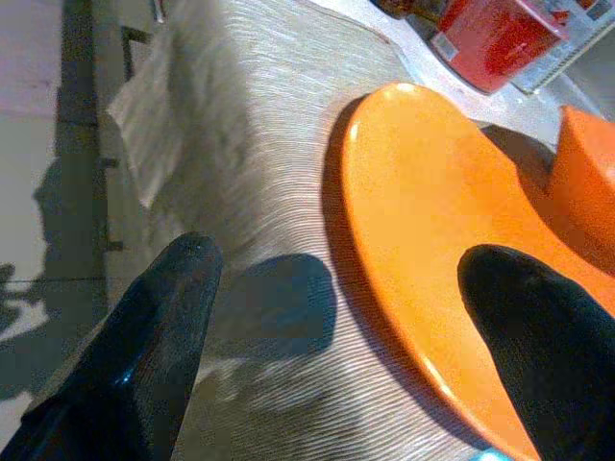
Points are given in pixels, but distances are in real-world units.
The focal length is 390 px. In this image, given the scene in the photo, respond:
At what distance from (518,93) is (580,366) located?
557mm

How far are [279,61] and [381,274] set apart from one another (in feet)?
0.48

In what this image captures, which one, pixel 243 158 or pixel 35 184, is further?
pixel 35 184

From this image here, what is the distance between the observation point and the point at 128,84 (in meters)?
0.32

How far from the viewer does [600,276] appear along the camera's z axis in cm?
26.7

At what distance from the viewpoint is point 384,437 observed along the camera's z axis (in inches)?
5.21

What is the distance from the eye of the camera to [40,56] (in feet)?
3.26

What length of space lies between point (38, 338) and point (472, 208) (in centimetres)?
80.0

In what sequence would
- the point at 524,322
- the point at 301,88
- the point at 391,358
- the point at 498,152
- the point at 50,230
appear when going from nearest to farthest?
the point at 524,322 → the point at 391,358 → the point at 301,88 → the point at 498,152 → the point at 50,230

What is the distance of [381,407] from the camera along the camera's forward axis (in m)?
0.14

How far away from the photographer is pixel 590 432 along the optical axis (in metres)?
0.06

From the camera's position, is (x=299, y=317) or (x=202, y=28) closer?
(x=299, y=317)

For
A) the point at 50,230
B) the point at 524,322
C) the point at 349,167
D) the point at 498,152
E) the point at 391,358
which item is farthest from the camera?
the point at 50,230

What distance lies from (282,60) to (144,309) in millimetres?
204

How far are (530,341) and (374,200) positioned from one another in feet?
0.36

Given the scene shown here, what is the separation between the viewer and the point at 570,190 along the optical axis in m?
0.29

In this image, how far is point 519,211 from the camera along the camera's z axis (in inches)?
10.74

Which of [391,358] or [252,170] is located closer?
[391,358]

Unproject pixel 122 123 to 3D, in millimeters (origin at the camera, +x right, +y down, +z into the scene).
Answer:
(-154, -89, 318)

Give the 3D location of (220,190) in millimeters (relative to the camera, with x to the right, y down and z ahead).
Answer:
(-47, -21, 202)

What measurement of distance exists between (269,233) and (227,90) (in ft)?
0.31

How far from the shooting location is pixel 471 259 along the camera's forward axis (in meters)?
0.10

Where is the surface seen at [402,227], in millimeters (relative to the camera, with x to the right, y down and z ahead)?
(43, -2, 187)
